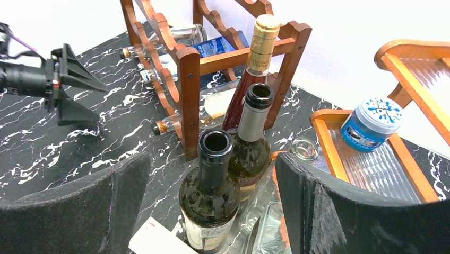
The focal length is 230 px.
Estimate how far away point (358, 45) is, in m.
0.56
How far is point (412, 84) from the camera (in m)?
0.26
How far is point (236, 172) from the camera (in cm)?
29.9
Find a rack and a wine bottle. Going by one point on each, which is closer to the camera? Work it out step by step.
Rack: pixel (194, 67), depth ≈ 31.5 cm
Wine bottle: pixel (210, 193), depth ≈ 23.7 cm
Comparison: 23.7 < 31.5
Closer: wine bottle
